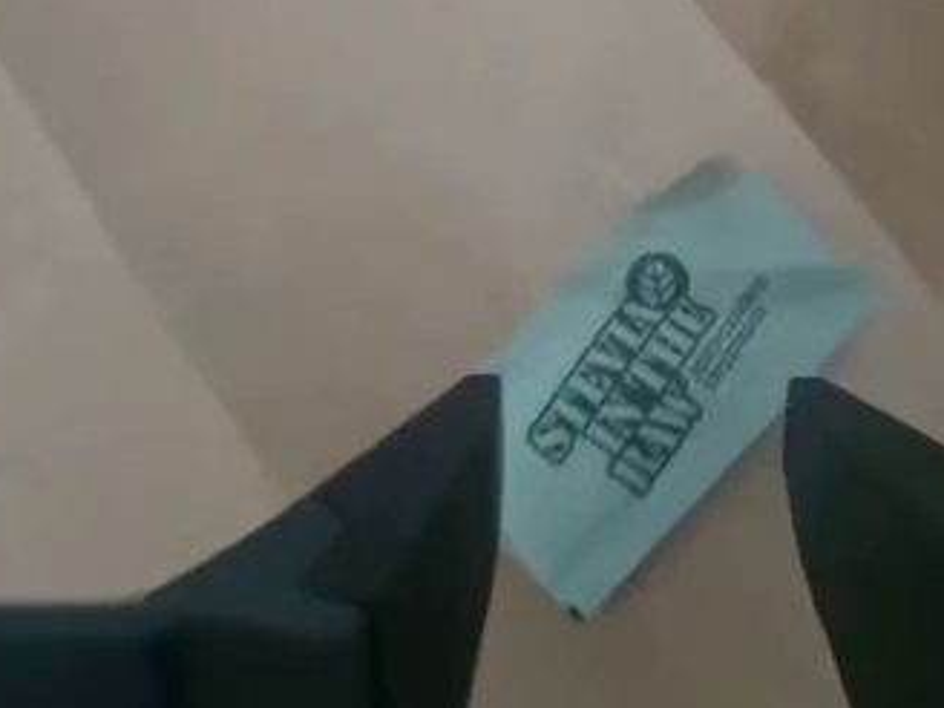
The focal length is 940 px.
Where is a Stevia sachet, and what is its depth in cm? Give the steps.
Location: (680, 381)
Edges: (556, 291), (736, 461)
Span in the image = sqrt((736 - 556)**2 + (461 - 291)**2) = 248 px
True span ~ 3.7 cm
Depth = focal length * true span / span in the image = 940 * 3.7 / 248 = 14.0 cm
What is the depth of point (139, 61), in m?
0.16
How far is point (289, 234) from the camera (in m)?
0.15
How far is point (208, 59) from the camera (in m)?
0.15
